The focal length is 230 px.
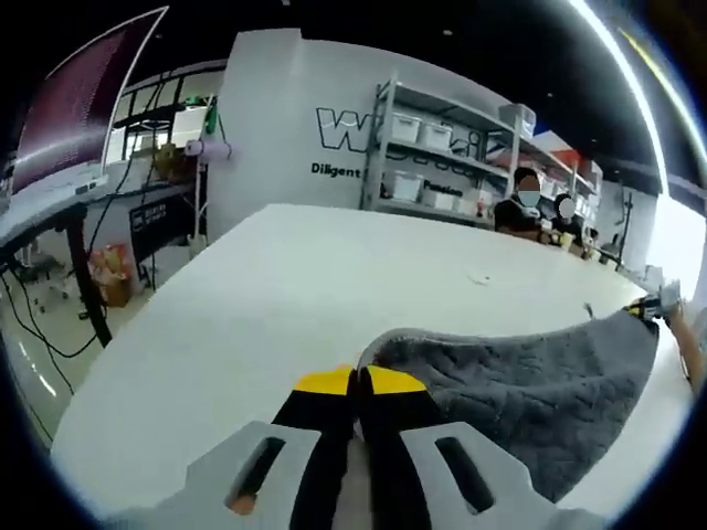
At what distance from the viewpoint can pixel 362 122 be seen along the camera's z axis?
220.3 centimetres

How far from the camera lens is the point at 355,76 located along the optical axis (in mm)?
1960

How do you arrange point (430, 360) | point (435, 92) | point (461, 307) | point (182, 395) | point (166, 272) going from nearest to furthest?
point (182, 395) → point (430, 360) → point (461, 307) → point (166, 272) → point (435, 92)

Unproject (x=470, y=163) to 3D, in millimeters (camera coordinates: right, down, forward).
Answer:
(1081, -971, 1915)

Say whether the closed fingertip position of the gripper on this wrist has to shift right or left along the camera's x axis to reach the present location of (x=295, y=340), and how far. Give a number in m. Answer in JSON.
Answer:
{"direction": "left", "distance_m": 0.048}

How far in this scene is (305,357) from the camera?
0.165m

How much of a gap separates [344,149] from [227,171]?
1.264 metres

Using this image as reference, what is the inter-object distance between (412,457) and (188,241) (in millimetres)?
2488

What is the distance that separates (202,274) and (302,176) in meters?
2.301

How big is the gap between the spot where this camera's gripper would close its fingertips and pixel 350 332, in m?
0.079

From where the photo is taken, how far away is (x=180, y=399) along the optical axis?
0.098 metres

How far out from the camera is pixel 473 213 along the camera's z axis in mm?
2198

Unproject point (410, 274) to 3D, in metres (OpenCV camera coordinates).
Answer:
(0.080, 0.014, 0.350)

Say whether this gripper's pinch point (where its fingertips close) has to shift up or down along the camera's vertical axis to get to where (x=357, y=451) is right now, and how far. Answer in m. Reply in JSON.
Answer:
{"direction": "down", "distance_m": 0.044}

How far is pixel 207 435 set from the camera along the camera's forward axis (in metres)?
0.084

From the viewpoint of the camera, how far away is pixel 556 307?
29.2 centimetres

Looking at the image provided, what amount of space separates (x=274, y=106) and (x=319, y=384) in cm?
260.2

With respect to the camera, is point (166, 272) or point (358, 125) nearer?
point (166, 272)

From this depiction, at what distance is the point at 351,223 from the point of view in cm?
63.9

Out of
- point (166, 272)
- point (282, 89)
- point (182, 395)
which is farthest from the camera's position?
point (282, 89)

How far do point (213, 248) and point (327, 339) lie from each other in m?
0.275

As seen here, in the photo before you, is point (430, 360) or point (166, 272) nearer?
point (430, 360)

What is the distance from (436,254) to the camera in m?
0.477

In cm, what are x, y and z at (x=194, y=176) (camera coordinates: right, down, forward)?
(-159.9, -87.6, 177.8)

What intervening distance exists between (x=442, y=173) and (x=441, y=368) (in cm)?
286.5

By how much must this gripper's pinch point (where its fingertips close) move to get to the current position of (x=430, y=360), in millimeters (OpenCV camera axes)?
(56, 19, 31)
